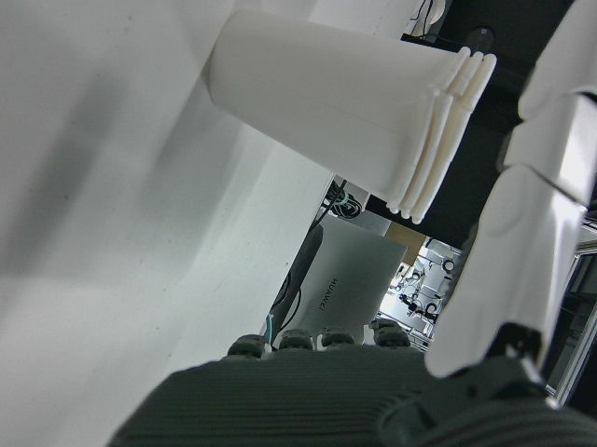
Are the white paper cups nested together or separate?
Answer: They're nested together in a stack.
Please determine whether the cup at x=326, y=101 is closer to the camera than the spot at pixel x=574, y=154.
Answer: Nope.
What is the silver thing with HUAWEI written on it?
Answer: It looks like a Huawei laptop.
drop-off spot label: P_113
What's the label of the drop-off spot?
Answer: P_113
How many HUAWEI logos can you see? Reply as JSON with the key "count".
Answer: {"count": 1}
